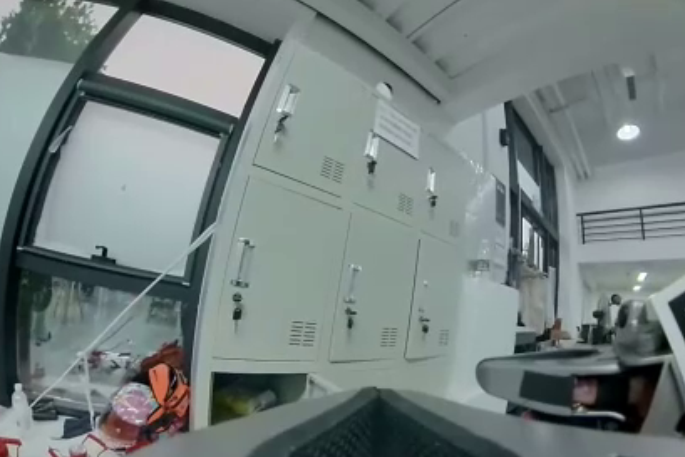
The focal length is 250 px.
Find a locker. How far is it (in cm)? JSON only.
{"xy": [288, 238], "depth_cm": 60.3}
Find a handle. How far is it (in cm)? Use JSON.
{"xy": [245, 241], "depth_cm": 53.8}
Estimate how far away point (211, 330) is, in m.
0.485
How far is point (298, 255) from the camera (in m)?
0.619
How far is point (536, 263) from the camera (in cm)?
392.7
